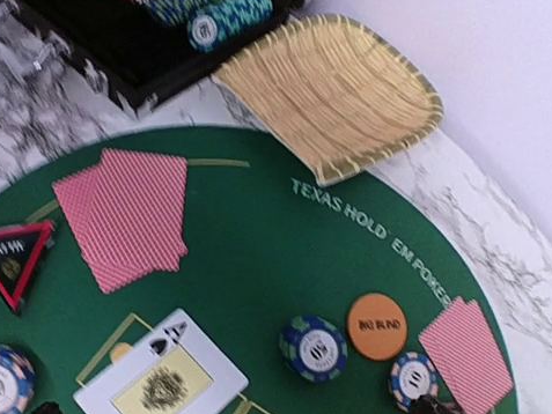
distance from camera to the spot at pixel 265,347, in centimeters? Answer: Around 24.4 centimeters
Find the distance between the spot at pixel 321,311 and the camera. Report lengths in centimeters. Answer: Around 26.7 centimeters
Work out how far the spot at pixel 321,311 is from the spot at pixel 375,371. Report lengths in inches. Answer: Around 2.3 inches
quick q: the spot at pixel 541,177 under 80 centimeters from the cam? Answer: Yes
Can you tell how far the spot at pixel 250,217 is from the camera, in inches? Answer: Around 11.2 inches
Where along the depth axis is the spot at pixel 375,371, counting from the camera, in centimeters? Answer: Around 25.8 centimeters
